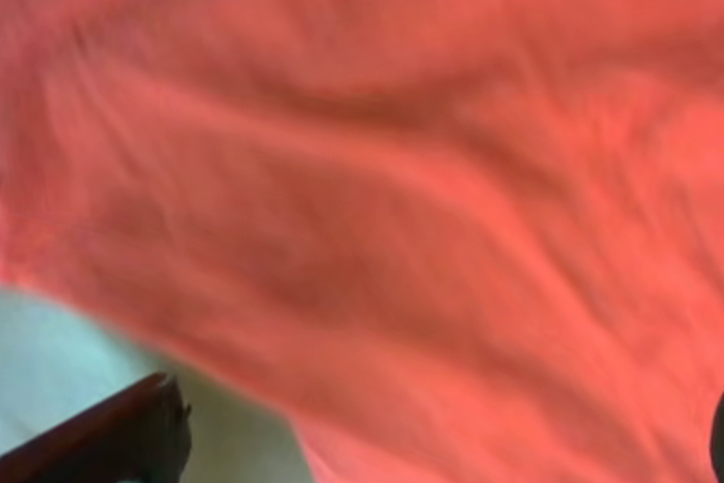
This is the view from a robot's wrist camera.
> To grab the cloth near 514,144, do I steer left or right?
right
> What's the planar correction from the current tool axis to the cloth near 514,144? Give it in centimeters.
right: 2.9, down: 2.7
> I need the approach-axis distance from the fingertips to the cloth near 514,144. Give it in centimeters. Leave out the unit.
19.3
